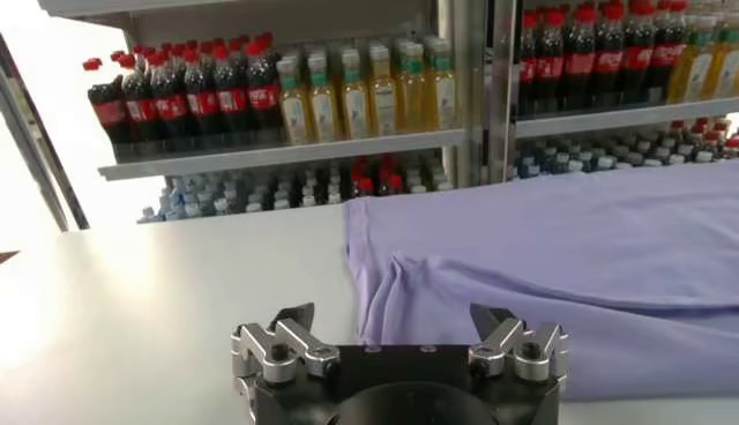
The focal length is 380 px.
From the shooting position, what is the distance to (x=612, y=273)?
284mm

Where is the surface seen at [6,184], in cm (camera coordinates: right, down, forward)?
(-153.8, -14.6, 160.1)

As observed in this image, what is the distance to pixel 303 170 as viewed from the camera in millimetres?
1197

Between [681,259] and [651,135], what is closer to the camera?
[681,259]

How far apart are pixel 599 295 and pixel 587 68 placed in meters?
0.840

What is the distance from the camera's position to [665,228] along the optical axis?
1.082 feet

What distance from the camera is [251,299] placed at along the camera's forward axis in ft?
0.974

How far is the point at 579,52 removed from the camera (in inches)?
35.00

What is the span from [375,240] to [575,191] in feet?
0.741

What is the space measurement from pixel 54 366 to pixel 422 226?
30.0cm

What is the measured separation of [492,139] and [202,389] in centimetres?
77.2

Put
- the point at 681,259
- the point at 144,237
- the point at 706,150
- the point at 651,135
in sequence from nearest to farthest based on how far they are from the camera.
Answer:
1. the point at 681,259
2. the point at 144,237
3. the point at 706,150
4. the point at 651,135

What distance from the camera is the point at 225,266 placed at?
342 mm

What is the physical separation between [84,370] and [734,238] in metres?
0.495

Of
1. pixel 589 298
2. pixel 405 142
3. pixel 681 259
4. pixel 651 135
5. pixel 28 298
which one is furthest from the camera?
pixel 651 135

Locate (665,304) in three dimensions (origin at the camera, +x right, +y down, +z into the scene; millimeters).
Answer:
(196, 57, 250)

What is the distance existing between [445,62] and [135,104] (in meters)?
0.718

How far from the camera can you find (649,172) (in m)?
0.428

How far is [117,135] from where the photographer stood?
90.4cm

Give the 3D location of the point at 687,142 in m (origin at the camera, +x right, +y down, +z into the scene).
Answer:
(0.921, -0.220, 1.092)

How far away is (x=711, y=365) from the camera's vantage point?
0.208m

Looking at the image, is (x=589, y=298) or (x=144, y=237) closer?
(x=589, y=298)

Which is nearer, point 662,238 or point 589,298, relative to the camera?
point 589,298
